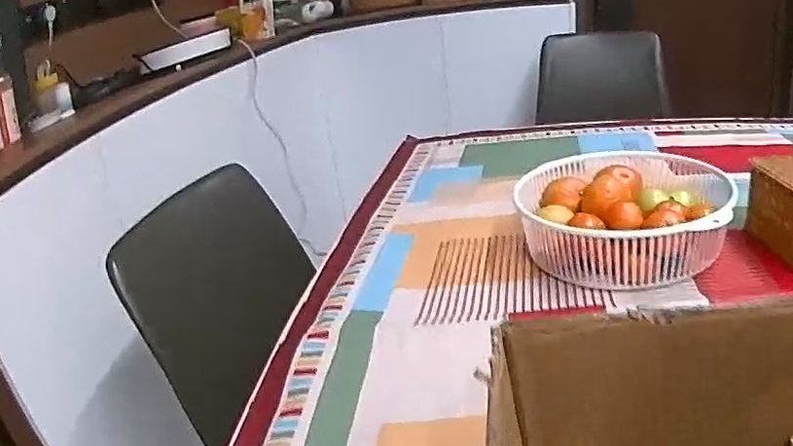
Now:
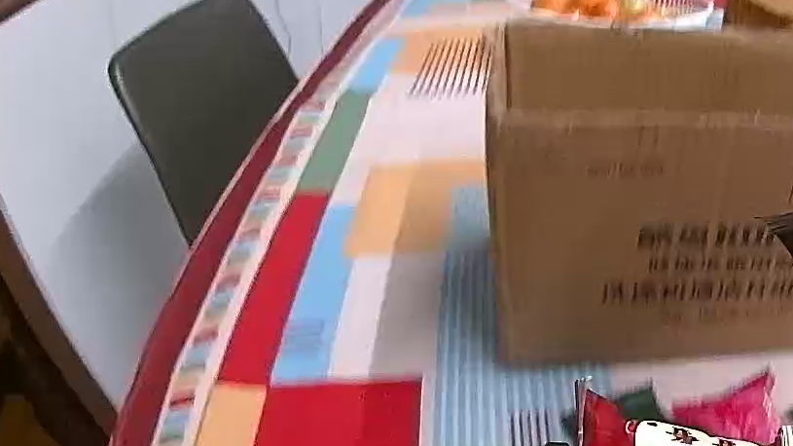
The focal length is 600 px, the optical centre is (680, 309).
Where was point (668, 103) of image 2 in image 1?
[700, 390]
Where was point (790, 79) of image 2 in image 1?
out of view
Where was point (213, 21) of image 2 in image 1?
[212, 209]
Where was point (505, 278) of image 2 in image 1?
out of view
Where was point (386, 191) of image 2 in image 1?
out of view
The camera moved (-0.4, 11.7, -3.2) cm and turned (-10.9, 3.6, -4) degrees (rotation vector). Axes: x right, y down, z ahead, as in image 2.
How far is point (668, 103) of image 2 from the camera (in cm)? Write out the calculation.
Match in image 1: (700, 390)
Lens distortion: too large to triangulate
Depth ≈ 38.3 cm
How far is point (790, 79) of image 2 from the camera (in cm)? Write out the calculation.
Match in image 1: out of view, so can't triangulate
Depth ≈ 38.8 cm
